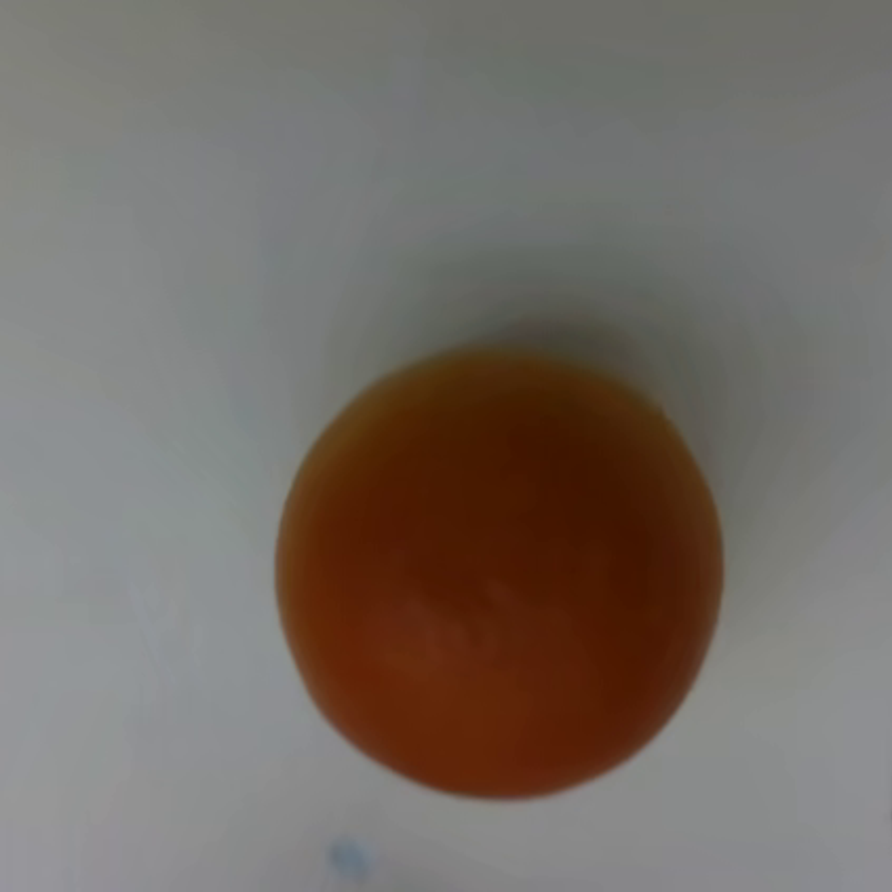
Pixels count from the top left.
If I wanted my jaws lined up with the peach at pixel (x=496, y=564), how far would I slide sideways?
right: 0.4 in
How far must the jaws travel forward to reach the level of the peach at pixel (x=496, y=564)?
roughly 2.2 in
